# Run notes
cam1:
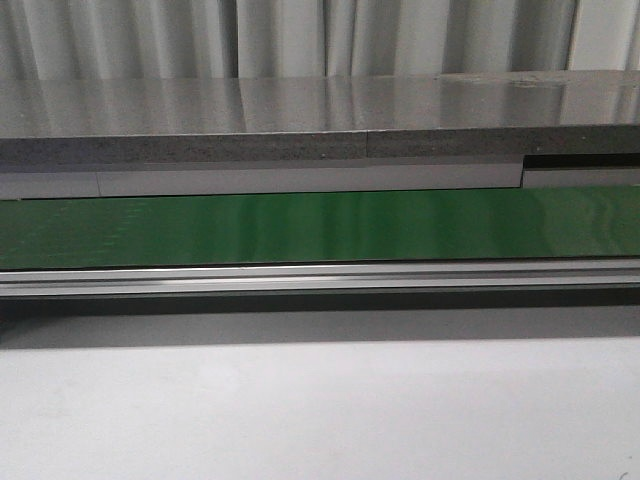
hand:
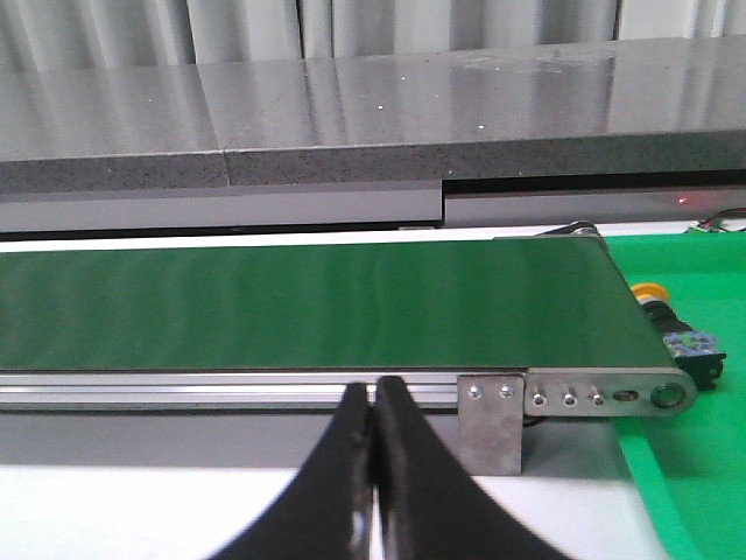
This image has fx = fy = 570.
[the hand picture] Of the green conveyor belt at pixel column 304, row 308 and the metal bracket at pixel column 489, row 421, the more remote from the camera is the green conveyor belt.
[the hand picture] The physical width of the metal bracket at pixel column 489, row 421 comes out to 3.3 cm.
